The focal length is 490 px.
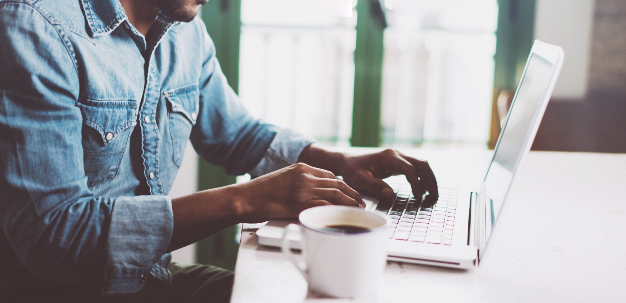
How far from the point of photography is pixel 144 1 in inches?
34.4

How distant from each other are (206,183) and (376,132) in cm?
74

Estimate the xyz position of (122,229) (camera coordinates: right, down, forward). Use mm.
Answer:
(-236, 96, 607)

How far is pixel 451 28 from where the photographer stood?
207cm

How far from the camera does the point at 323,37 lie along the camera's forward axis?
2289 mm

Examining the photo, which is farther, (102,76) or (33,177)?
(102,76)

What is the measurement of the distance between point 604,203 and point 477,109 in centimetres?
152

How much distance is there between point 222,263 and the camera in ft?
7.00

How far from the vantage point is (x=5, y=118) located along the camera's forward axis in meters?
0.60

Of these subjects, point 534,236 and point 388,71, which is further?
point 388,71

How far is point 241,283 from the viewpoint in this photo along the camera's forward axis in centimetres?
52

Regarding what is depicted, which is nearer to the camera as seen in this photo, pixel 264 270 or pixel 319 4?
pixel 264 270

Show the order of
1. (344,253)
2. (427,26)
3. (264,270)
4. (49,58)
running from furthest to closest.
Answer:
(427,26) > (49,58) > (264,270) > (344,253)

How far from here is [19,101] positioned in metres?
0.61

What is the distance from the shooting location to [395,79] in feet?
6.92

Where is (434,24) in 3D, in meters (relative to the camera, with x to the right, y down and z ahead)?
(0.51, -0.54, 2.08)

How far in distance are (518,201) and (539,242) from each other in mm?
214

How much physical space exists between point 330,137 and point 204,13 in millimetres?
778

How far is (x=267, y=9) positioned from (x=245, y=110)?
101 centimetres

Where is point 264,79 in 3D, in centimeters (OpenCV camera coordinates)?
(-22, -33, 225)

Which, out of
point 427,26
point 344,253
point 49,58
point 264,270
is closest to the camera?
point 344,253

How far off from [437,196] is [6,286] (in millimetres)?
704

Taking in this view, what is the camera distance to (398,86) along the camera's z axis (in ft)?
7.23
